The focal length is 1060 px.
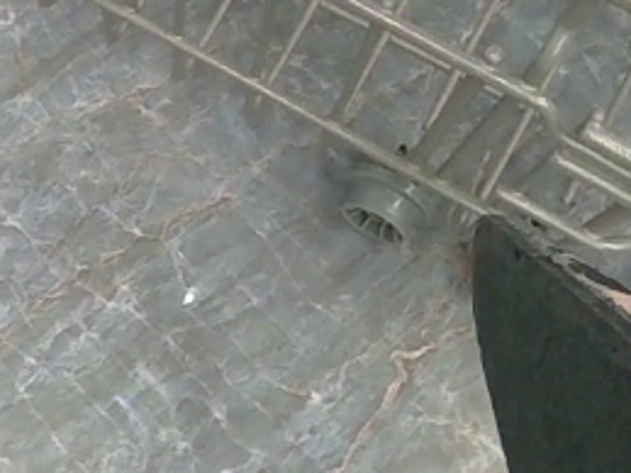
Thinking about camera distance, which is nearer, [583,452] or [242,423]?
[583,452]

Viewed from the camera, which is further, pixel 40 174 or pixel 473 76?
pixel 40 174

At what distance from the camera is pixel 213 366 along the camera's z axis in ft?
1.293

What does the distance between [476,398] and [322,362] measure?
0.187ft

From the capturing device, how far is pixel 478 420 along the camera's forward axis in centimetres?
40.2

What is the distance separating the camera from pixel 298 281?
40.6 centimetres

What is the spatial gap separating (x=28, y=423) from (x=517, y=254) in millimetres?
285

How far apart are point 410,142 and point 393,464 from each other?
123 mm

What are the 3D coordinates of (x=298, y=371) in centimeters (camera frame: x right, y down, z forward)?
(-0.8, 4.9, 39.8)

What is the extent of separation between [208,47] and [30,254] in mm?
110

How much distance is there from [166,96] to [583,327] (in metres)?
0.322

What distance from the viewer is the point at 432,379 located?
0.403 meters

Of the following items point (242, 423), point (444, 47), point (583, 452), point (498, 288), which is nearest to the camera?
point (583, 452)

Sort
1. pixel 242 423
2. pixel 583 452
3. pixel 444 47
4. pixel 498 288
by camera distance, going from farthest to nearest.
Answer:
1. pixel 242 423
2. pixel 444 47
3. pixel 498 288
4. pixel 583 452

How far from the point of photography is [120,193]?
405 mm

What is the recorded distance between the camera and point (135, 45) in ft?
1.382

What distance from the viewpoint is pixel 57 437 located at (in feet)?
1.251

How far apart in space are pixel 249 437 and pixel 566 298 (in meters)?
0.283

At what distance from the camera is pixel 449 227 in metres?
0.418

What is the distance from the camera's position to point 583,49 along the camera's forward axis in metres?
0.443

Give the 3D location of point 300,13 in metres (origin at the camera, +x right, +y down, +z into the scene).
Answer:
(-0.006, -0.093, 0.433)

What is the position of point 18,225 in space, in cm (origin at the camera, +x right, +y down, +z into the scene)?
(-11.5, -0.4, 39.8)

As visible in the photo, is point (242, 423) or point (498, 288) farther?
point (242, 423)
